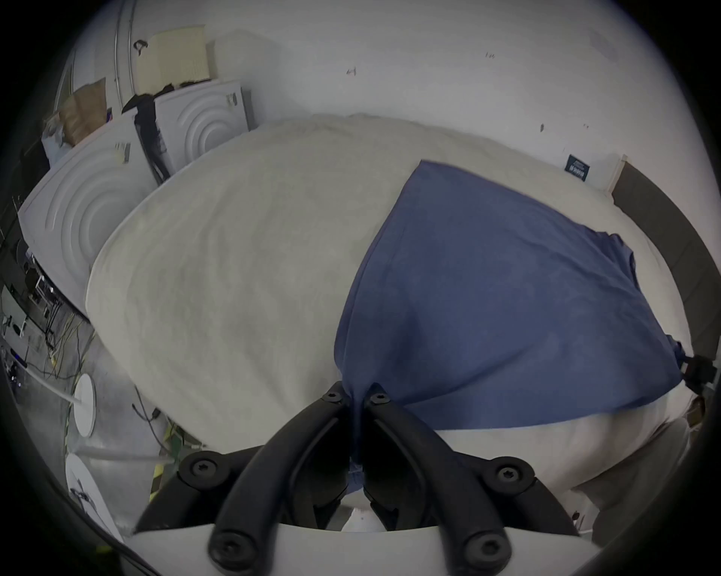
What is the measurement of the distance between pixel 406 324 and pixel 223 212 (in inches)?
12.06

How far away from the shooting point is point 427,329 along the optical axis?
16.4 centimetres

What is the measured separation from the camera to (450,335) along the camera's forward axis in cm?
16.1

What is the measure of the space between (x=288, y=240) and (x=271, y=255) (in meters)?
0.027

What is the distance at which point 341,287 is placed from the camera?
0.190 metres

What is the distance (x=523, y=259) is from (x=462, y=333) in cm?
14.6

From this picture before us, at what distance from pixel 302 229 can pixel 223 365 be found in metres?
0.167

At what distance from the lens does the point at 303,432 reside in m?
0.061

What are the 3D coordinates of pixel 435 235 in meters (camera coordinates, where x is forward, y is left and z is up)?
(0.231, -0.085, 0.062)

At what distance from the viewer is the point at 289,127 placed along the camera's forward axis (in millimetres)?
636

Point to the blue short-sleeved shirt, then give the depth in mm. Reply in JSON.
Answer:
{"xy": [506, 295], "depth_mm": 184}

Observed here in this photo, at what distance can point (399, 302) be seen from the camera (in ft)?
0.578

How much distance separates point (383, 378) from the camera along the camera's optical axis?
0.445 ft

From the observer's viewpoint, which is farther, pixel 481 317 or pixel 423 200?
pixel 423 200

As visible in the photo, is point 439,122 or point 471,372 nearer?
point 471,372

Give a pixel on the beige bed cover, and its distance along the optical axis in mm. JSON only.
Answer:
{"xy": [233, 273], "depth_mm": 199}

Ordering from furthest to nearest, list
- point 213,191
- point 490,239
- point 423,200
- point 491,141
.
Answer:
point 491,141, point 213,191, point 423,200, point 490,239

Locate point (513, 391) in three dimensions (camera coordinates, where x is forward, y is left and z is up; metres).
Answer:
(0.130, -0.122, -0.082)

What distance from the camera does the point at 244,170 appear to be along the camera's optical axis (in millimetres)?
370
